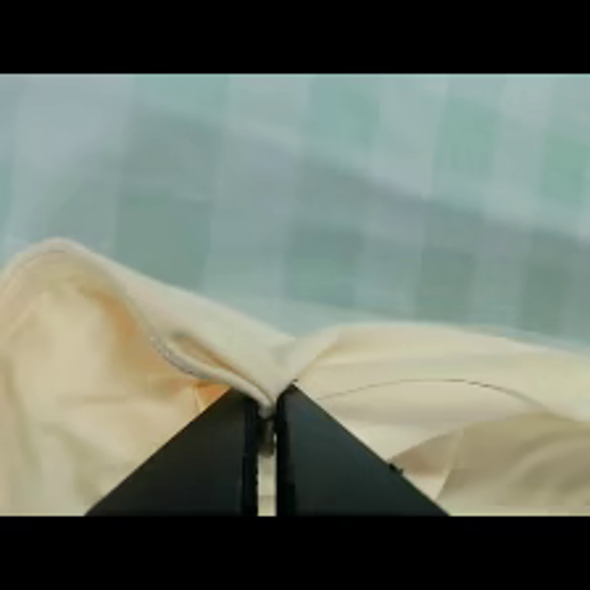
From the viewpoint of this photo, the surface at [435, 96] is 32.6 cm away.
The surface at [456, 180] appears at a camera distance of 33.6 cm.
The distance between the lens and the surface at [399, 175] is 31.7 cm.
The depth of the surface at [22, 146] is 23.1 cm.
Comparing the surface at [256, 312] with the surface at [470, 177], the nearer to the camera is the surface at [256, 312].
From the lens, the surface at [586, 317] is about 39.3 cm away.
Taking depth into account, the surface at [22, 146] and the surface at [456, 180] are 21.6 cm apart.
The surface at [435, 96] lies at a distance from the surface at [256, 312] of about 14.9 cm.
